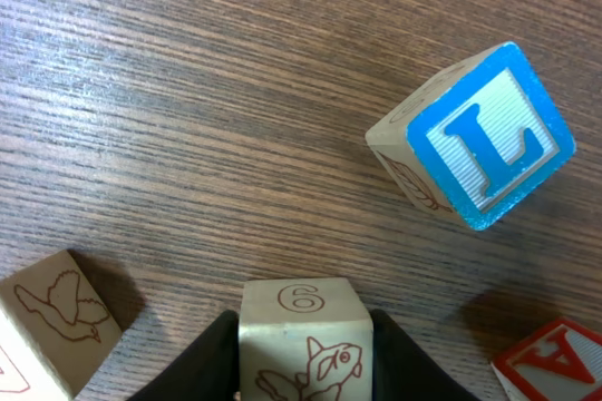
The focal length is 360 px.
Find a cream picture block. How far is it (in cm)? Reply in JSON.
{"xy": [303, 322], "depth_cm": 8.2}
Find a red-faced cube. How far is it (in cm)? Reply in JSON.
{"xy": [566, 365], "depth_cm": 10.2}
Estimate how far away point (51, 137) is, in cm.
9.8
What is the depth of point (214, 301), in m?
0.109
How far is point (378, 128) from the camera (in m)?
0.099
